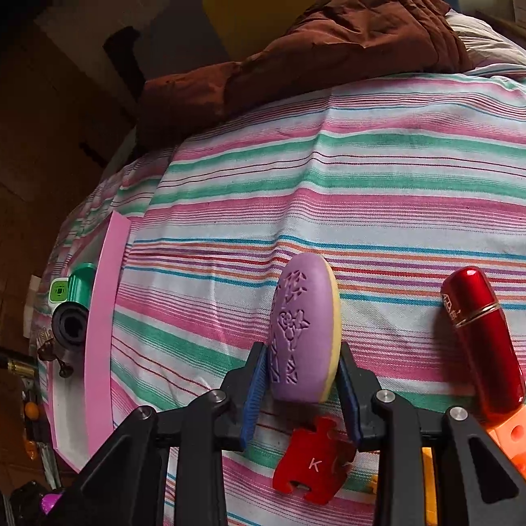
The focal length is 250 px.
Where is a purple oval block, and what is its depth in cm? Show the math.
Pixel: (304, 318)
Opposite edges: (301, 402), (310, 253)
Size in pixels = √((310 − 301)² + (402 − 253)²) = 149 px
Actual size ≈ 6.7 cm
Depth = focal length × actual size ÷ size in pixels = 250 × 6.7 ÷ 149 = 11.2 cm
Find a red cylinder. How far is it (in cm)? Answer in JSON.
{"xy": [475, 311], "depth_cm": 8.8}
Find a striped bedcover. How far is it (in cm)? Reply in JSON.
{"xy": [407, 179], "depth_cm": 14.6}
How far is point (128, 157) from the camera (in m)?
0.629
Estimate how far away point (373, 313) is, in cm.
12.5
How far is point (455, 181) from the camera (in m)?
0.133
